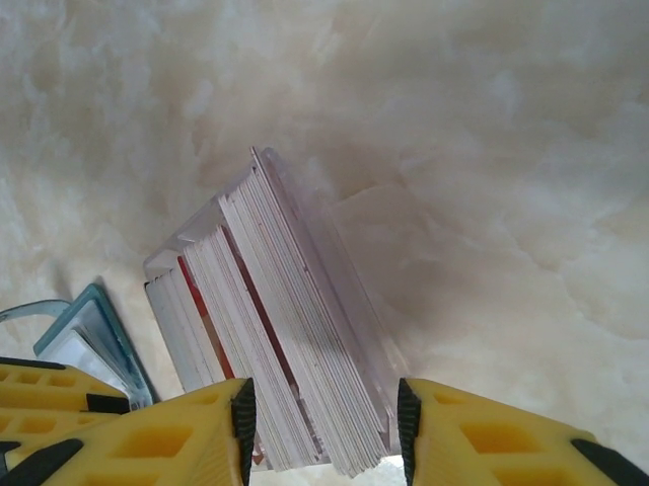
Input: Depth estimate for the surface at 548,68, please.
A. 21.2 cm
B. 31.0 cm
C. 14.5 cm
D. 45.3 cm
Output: C.
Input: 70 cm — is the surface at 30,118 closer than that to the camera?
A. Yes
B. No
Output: A.
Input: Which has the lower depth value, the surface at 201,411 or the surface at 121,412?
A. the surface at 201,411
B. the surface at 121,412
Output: A.
